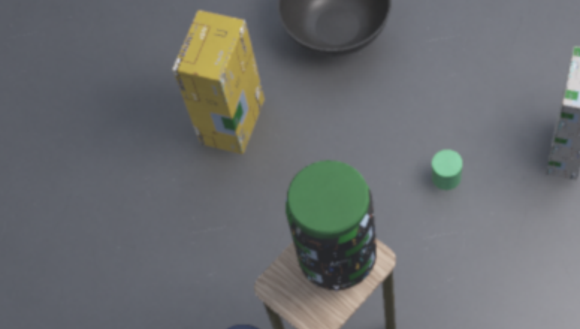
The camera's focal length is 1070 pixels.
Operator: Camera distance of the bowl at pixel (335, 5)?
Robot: 1.56m
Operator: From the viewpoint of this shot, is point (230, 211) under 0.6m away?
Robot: no
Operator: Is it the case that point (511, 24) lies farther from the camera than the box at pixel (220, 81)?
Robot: yes
